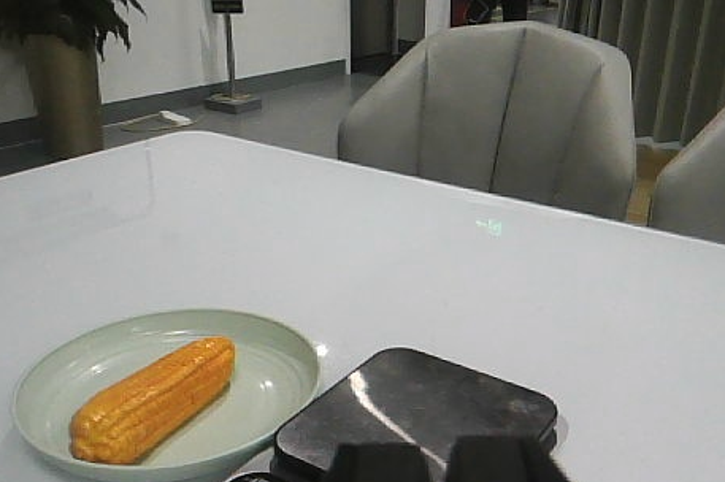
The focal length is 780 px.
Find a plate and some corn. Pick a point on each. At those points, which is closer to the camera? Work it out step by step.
Plate: pixel (275, 378), depth ≈ 56.7 cm
Corn: pixel (127, 420), depth ≈ 46.5 cm
Compare the depths: 46.5 < 56.7
Closer: corn
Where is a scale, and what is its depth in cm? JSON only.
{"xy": [405, 397], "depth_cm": 49.9}
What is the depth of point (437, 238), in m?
0.852
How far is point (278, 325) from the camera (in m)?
0.599
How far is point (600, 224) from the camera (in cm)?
91.0
